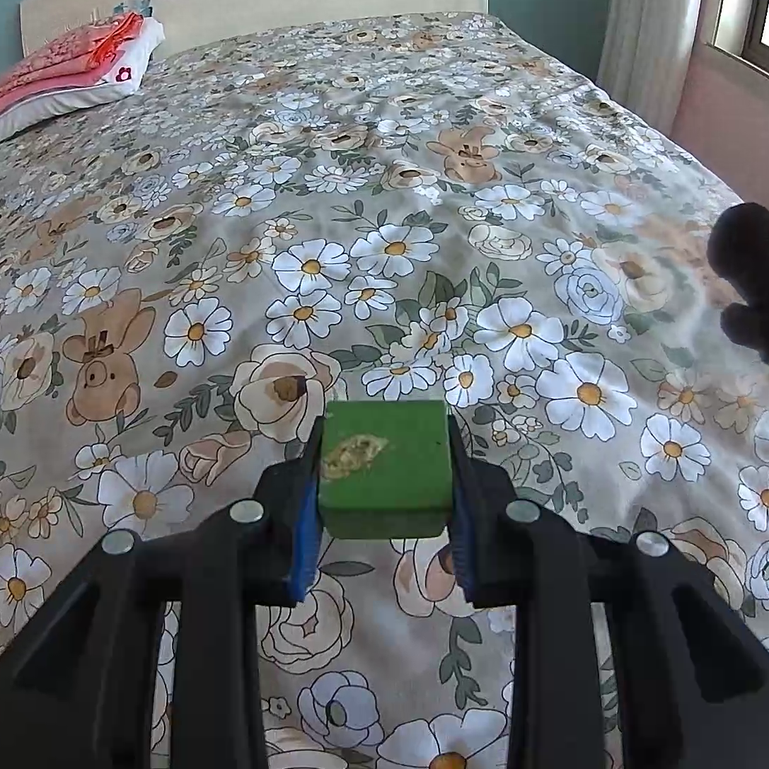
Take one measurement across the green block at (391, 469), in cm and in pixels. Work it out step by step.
True span ≈ 2.9 cm
Edge pixels: (319, 470), (451, 469)
Apparent span = √((451 − 319)² + (470 − 469)²) = 132 px
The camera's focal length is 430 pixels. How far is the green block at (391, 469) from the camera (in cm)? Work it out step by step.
Depth = focal length × true span / apparent span = 430 × 2.9 / 132 = 9.4 cm
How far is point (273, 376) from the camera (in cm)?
30.9
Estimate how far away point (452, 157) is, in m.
0.541
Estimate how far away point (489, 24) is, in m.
1.163
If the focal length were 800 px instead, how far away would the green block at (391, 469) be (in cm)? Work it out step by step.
Depth = focal length × true span / apparent span = 800 × 2.9 / 132 = 17.6 cm
